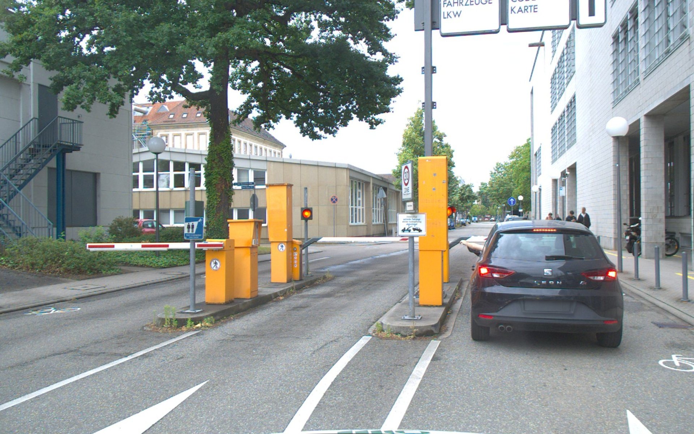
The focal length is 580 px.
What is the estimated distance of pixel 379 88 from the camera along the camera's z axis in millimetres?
21754

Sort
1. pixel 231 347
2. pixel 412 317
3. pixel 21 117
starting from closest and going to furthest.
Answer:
1. pixel 231 347
2. pixel 412 317
3. pixel 21 117

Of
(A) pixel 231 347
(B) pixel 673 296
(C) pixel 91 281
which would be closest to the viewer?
(A) pixel 231 347

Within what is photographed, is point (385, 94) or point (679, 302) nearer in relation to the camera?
point (679, 302)

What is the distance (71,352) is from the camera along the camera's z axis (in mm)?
6865

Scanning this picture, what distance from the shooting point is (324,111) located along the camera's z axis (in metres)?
26.3

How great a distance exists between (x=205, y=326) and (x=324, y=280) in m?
5.87

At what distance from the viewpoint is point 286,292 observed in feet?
38.0

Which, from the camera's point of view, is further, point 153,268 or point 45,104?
point 45,104

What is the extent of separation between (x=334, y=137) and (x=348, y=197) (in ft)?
48.1

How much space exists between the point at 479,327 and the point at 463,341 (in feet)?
0.90

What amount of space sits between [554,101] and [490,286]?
45.6m

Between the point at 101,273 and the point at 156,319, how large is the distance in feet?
23.8

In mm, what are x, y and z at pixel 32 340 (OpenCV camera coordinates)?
(-4243, 1606, 7741)

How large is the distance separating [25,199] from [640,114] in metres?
21.2

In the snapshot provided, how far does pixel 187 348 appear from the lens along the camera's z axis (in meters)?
7.01

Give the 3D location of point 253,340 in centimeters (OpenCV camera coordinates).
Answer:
(-126, 153, 740)

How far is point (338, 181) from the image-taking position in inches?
1538

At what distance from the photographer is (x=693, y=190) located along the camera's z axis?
15.3 metres

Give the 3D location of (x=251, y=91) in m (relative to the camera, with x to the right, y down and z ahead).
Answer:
(-5.14, -5.89, 29.51)

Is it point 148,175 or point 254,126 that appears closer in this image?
point 254,126

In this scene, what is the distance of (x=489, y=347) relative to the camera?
6742 mm

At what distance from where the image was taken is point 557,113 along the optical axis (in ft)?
151
